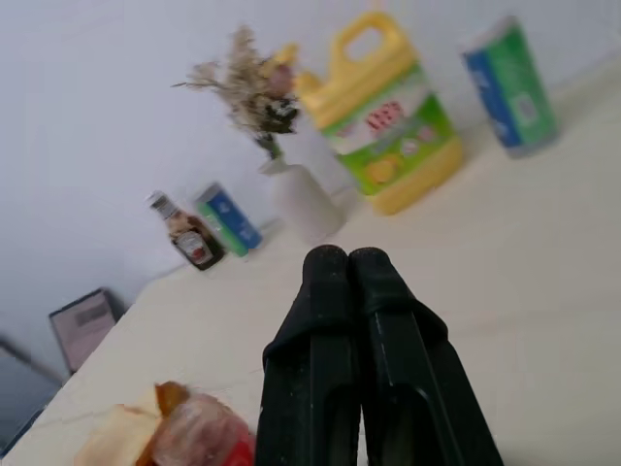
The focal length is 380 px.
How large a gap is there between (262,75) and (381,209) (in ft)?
0.757

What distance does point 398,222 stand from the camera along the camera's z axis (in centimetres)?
49.1

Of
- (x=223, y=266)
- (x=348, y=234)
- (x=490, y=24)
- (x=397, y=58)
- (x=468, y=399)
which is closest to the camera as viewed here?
(x=468, y=399)

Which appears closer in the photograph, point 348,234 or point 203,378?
point 203,378

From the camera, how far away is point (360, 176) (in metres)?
0.484

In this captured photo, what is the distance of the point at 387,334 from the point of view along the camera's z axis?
0.209 feet

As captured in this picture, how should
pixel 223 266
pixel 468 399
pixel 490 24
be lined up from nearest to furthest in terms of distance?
1. pixel 468 399
2. pixel 490 24
3. pixel 223 266

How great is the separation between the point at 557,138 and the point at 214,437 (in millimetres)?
453

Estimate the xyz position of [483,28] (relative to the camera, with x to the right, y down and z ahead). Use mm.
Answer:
(181, -205, 382)

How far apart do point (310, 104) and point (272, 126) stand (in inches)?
3.15

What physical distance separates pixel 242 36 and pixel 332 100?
0.143m

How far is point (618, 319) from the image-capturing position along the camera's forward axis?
240 mm

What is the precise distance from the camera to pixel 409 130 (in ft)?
1.522

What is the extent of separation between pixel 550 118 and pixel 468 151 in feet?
0.423

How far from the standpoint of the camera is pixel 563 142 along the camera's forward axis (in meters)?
0.419

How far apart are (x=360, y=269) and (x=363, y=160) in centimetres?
40.1

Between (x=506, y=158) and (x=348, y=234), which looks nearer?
(x=506, y=158)

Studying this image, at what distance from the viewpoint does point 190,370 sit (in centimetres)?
50.3

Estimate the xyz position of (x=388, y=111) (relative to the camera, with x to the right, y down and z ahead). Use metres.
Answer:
(0.100, -0.144, 0.454)

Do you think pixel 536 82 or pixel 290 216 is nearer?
pixel 536 82

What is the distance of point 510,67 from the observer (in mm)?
385

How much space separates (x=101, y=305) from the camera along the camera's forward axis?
1.072 metres

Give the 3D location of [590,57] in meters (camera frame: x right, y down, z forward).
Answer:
(0.372, -0.227, 0.493)
